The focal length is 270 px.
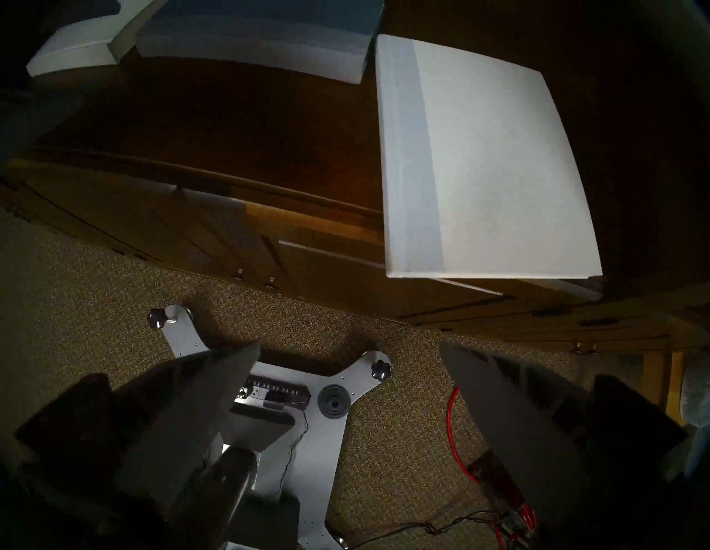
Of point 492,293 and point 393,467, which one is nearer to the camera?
point 492,293

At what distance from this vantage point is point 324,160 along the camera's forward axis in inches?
8.61

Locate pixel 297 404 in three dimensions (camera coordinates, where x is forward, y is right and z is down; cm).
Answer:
(75.4, -15.4, 38.1)

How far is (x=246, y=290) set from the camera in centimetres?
94.0

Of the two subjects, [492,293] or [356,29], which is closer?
[356,29]

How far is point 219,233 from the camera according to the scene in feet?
0.983

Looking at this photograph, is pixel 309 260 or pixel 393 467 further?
pixel 393 467

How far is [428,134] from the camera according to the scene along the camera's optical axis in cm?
21.3

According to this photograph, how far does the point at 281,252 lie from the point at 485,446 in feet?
3.480

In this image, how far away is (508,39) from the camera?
0.271 metres

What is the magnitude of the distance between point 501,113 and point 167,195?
1.022 feet

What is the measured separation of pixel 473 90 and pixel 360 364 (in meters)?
0.763

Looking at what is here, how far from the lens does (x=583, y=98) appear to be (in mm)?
286

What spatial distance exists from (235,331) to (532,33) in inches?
40.39

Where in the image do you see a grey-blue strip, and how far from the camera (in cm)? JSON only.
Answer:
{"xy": [418, 170], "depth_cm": 20.4}

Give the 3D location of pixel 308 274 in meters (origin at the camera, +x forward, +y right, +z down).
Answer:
(0.411, -0.064, 0.002)

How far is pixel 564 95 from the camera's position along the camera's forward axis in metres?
0.279

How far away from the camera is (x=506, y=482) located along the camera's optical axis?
0.753m
